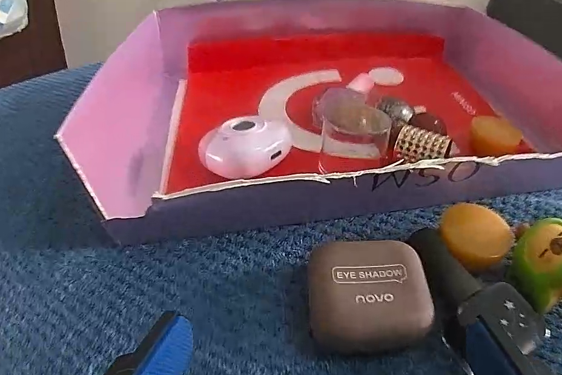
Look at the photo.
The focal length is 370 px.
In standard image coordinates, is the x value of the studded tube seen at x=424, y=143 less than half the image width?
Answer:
no
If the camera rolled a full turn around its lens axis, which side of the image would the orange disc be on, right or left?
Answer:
right
